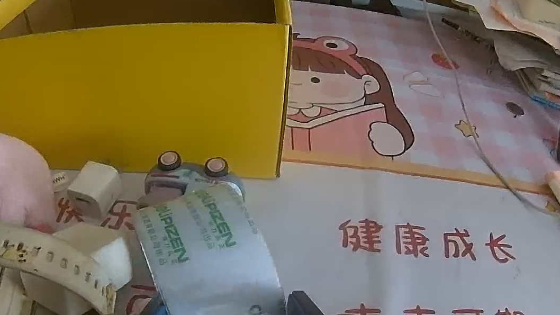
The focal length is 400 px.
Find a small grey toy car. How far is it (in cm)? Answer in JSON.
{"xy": [189, 177], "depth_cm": 23.0}
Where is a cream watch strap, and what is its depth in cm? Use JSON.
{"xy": [41, 256], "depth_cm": 15.2}
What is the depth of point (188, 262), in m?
0.141
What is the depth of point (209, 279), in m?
0.139
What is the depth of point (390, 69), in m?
0.387
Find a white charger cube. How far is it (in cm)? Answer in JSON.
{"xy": [94, 192], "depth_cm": 24.5}
